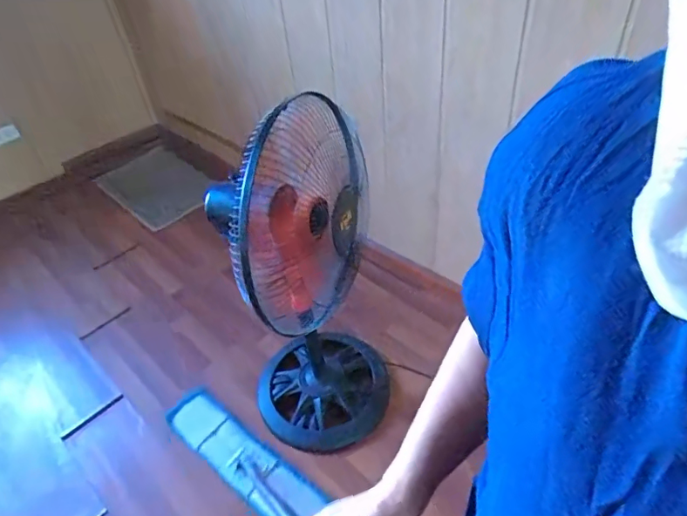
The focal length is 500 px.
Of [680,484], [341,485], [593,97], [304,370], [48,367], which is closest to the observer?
[680,484]

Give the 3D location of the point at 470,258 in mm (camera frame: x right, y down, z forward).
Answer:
(406, 1, 1596)

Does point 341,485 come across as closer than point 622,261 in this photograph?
No

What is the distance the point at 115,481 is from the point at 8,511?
0.881ft

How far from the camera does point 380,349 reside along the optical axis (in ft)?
4.899

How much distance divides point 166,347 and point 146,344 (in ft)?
0.199

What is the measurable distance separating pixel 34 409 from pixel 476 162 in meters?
1.491

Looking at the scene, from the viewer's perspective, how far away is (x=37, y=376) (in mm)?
1575

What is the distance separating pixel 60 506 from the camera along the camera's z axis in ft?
4.128

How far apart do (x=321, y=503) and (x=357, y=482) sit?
0.105m

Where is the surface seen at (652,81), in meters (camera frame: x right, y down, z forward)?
(0.120, -0.068, 0.193)

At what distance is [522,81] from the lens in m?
1.015

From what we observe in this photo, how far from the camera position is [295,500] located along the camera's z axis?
4.112ft

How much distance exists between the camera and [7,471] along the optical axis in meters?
1.364

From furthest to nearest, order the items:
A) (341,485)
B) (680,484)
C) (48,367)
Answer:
1. (48,367)
2. (341,485)
3. (680,484)

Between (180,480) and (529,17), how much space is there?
4.383 feet

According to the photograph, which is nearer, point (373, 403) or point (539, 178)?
point (539, 178)

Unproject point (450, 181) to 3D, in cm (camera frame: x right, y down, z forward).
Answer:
(30.0, -21.4, 140.0)

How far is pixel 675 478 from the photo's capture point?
0.186 metres

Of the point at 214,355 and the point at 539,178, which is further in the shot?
the point at 214,355

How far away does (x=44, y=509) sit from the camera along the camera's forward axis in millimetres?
1256

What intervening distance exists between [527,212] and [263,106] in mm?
2305

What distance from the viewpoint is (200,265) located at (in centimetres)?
177.1
